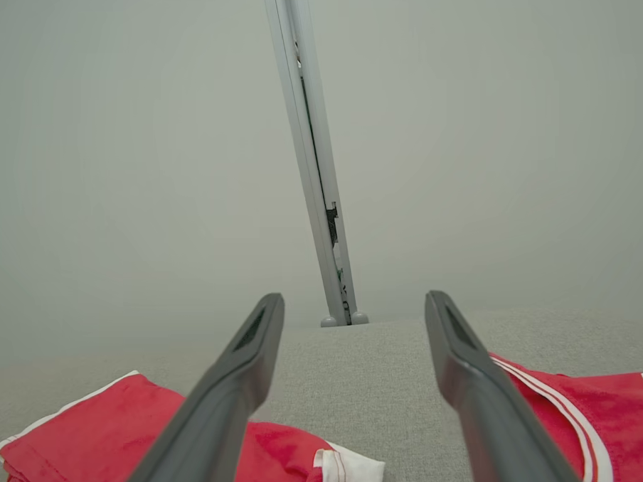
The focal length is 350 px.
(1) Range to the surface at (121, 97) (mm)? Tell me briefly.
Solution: Along the camera's viewing axis, the surface at (121, 97) is 735 millimetres out.
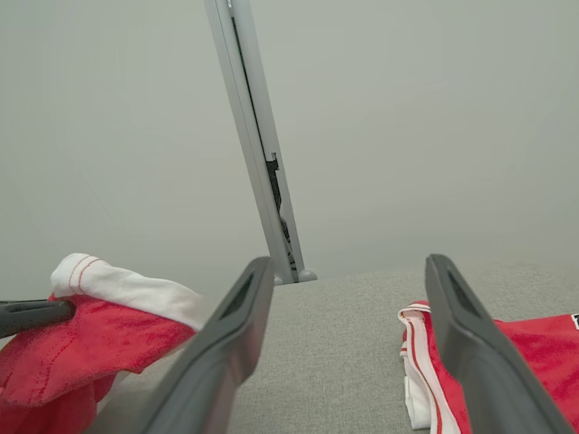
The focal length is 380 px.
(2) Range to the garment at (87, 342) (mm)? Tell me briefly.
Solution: Along the camera's viewing axis, the garment at (87, 342) is 214 millimetres out.
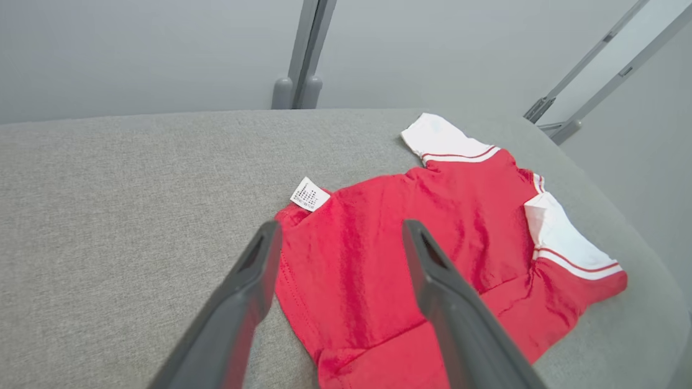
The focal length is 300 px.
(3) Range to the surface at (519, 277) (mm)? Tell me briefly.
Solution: Along the camera's viewing axis, the surface at (519, 277) is 291 millimetres out.
